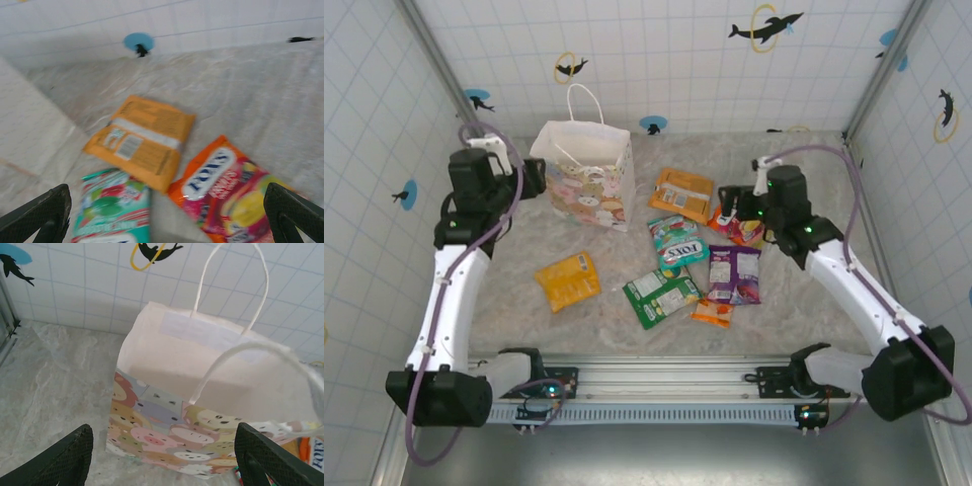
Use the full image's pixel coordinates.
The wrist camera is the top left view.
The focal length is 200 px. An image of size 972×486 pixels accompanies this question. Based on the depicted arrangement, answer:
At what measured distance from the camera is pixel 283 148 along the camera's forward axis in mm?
311

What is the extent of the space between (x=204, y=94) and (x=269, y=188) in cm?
33.8

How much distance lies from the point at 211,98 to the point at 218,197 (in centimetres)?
20.2

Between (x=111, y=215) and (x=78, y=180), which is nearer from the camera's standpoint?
(x=111, y=215)

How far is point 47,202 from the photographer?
7.6 cm

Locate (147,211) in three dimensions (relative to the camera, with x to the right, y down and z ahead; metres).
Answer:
(-0.024, 0.134, 0.296)

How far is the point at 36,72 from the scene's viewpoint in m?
0.661

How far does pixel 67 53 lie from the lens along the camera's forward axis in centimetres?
62.4

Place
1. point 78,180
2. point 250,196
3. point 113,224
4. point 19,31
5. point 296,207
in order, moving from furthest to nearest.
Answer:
point 19,31 → point 78,180 → point 113,224 → point 250,196 → point 296,207

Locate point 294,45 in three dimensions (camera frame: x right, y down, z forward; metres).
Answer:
(0.282, -0.164, 0.423)

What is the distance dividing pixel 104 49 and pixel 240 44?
1.239ft

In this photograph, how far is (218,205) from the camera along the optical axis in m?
0.269

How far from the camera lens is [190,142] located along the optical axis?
0.361 m

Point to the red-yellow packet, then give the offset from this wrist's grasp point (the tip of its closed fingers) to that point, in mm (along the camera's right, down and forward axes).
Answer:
(238, 192), offset (98, 61, 171)

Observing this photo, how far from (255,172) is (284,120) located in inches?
4.84

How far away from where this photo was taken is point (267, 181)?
0.875 ft

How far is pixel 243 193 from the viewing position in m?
0.262

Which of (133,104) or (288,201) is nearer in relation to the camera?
(288,201)
